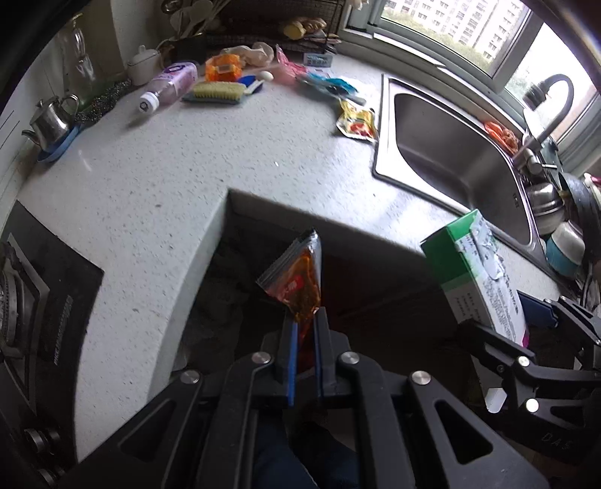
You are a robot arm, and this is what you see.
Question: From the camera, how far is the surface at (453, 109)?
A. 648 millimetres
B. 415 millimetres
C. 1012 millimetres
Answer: B

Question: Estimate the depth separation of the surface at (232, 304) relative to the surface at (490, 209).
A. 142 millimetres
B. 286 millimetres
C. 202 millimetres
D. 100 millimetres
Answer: B

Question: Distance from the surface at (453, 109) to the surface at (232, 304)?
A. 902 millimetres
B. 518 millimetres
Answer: A

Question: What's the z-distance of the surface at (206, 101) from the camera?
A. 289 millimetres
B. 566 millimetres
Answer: A

